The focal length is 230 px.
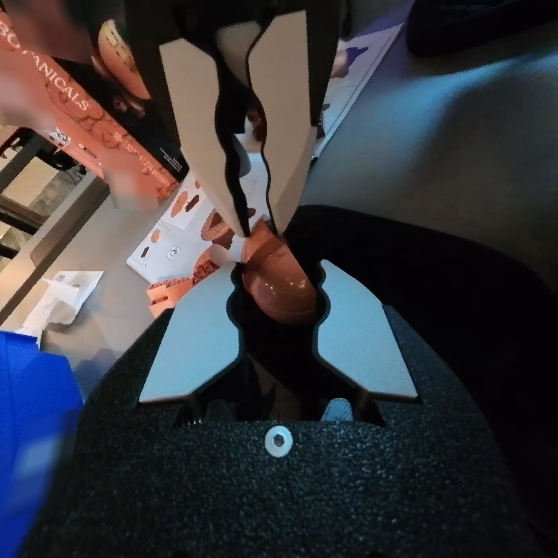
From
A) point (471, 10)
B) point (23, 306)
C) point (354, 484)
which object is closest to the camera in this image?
point (354, 484)

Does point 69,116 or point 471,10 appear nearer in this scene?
point 471,10

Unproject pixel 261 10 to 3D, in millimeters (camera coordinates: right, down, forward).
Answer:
(-7, -113, 98)

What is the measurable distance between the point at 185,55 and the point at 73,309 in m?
0.314

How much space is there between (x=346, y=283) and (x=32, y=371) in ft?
0.904

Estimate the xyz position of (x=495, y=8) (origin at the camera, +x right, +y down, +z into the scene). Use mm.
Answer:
(174, -218, 189)

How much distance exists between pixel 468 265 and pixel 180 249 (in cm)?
25.5

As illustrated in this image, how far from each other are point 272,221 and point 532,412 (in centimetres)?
14.3

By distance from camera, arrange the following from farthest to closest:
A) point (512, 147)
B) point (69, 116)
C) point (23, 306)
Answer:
point (23, 306)
point (69, 116)
point (512, 147)

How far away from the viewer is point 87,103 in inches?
9.24

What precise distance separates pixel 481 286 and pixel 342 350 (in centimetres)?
9.4

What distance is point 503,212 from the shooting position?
0.142 meters

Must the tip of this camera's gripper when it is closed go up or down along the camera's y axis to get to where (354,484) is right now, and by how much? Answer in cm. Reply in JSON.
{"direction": "down", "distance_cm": 4.7}

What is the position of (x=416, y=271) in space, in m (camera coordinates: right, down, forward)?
(0.079, -0.005, 0.134)

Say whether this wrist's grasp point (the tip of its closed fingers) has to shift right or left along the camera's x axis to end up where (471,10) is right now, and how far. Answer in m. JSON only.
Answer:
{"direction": "right", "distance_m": 0.164}

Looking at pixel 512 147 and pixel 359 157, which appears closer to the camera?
pixel 512 147

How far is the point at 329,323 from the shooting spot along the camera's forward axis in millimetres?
85

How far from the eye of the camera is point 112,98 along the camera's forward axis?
0.808 feet

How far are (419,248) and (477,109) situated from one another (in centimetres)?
13.6

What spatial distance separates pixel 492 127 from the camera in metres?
0.168

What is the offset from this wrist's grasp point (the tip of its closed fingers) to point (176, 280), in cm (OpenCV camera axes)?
(-9.5, 1.0, 7.1)

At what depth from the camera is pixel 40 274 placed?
1.312 feet

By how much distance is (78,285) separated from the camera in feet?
1.025

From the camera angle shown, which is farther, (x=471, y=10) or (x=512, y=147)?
(x=471, y=10)

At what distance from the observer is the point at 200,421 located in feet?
0.219

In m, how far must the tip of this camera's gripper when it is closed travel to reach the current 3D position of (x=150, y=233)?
0.238

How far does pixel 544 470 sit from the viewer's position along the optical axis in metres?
0.089
